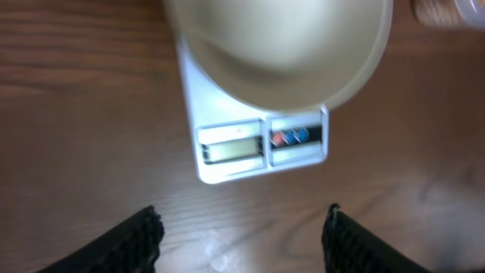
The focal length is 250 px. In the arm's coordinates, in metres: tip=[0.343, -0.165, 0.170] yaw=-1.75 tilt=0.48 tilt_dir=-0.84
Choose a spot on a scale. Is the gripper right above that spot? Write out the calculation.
Scale: pixel (251, 141)
Going straight down, the gripper lands at: (195, 157)
Gap right in the image ≈ 0.059 m
Gap up in the image ≈ 0.015 m
Image right, in the arm's axes = (cos(yaw), sin(yaw)) = (cos(-1.75), sin(-1.75)) = (-0.178, -0.984)
Image up, in the arm's axes = (-sin(yaw), cos(yaw)) = (0.984, -0.178)
Move = gap right · image right + gap up · image up = 0.059 · (-0.178, -0.984) + 0.015 · (0.984, -0.178) = (0.004, -0.061) m
New position = tip + move = (0.343, -0.165) + (0.004, -0.061) = (0.347, -0.226) m
Distance to move = √(0.004² + (-0.061)²) = 0.061 m
Lined up (within 0.02 m)? 0.061 ≥ 0.02, so no
